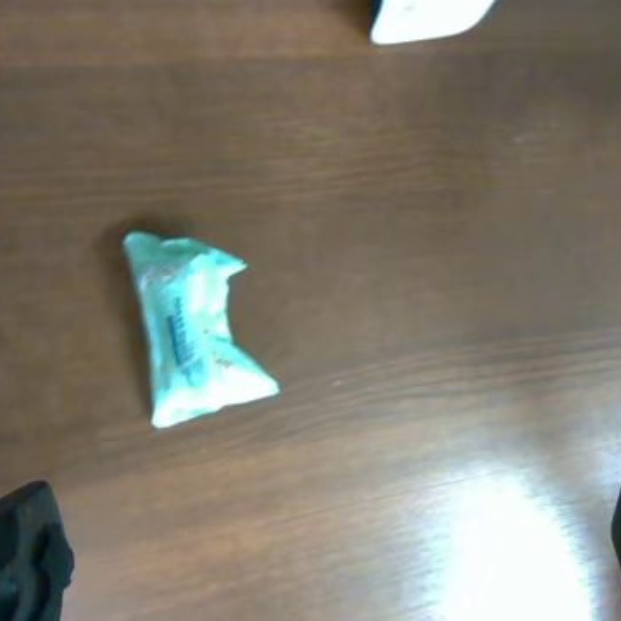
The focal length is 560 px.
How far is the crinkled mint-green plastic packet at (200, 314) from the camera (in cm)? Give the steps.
Actual size ≈ 11.3 cm
Edges: (188, 238), (216, 410)
Size in pixels = √((216 − 188)² + (410 − 238)²) = 174 px
Depth = focal length × actual size ÷ size in pixels = 560 × 11.3 ÷ 174 = 36.4 cm
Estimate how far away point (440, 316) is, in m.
0.439
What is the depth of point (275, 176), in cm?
40.3
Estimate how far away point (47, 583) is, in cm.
9.1
